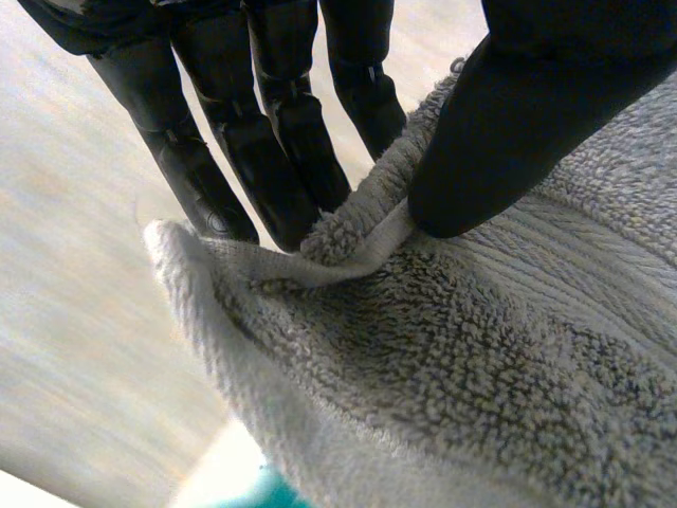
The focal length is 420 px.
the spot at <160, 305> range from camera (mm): 579
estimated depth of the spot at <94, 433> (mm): 563
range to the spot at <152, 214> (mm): 564
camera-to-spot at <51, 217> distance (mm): 524
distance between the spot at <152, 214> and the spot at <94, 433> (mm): 310
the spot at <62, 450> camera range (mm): 552
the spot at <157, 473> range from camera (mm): 595
